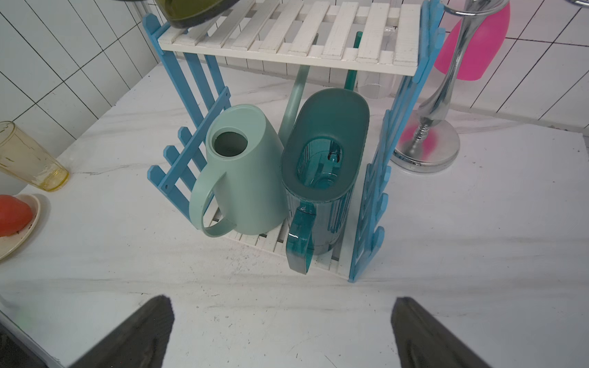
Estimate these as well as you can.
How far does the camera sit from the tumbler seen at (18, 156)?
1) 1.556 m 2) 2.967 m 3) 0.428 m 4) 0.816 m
3) 0.428 m
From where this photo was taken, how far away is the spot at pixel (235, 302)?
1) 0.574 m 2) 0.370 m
2) 0.370 m
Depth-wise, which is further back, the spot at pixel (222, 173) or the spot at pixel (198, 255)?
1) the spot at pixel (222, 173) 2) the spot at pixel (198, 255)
2) the spot at pixel (198, 255)
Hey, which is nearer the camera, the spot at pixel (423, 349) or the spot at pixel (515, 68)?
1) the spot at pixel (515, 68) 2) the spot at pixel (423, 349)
2) the spot at pixel (423, 349)
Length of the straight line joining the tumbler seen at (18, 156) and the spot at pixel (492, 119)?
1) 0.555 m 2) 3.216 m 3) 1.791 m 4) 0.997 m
4) 0.997 m
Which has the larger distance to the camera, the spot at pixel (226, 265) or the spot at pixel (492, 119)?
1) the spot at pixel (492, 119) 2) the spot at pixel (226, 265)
1) the spot at pixel (492, 119)
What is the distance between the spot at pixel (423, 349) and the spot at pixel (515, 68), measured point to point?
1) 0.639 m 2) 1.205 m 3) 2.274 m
1) 0.639 m
